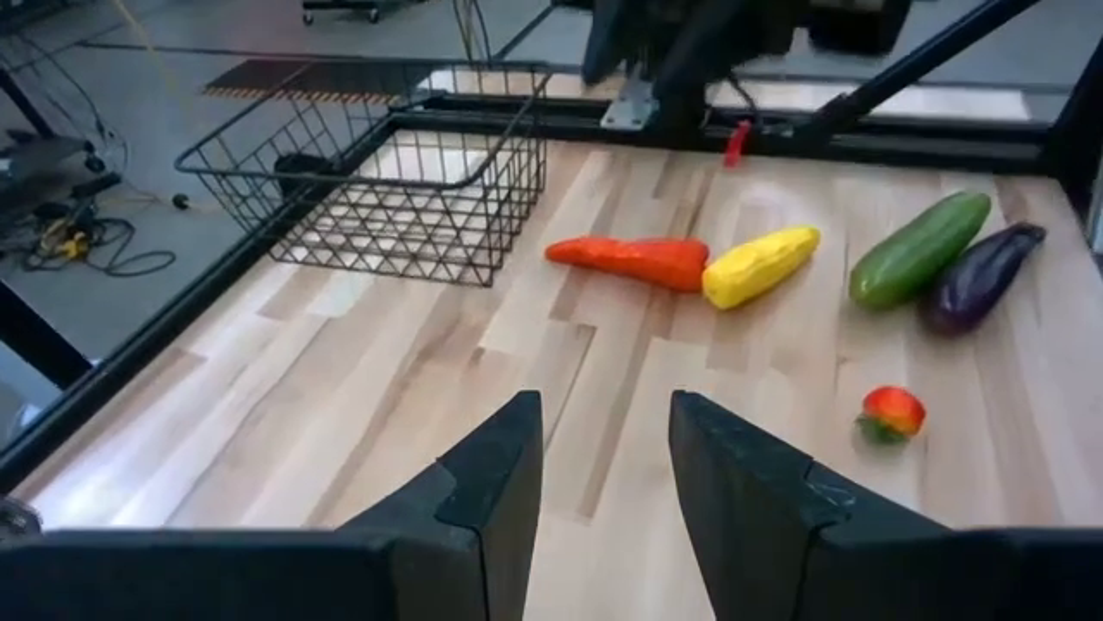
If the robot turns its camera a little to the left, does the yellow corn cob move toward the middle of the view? No
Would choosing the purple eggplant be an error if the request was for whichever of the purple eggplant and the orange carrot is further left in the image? Yes
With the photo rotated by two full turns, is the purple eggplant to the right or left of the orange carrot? Right
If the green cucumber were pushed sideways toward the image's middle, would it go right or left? Left
